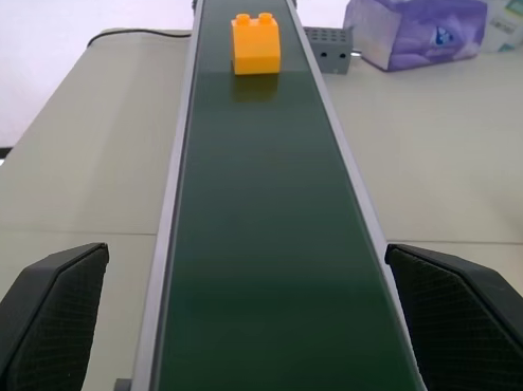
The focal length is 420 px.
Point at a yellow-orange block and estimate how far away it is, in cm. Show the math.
Pixel: (255, 35)
Opposite edges: (233, 44), (279, 43)
Size in pixels = √((279 − 233)² + (44 − 43)²) = 46 px
True size ≈ 3.0 cm
Distance from the camera = focal length × true size ÷ size in pixels = 420 × 3.0 ÷ 46 = 27.4 cm
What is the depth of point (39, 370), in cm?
6.5
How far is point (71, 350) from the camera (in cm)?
7.8
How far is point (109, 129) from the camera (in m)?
0.380
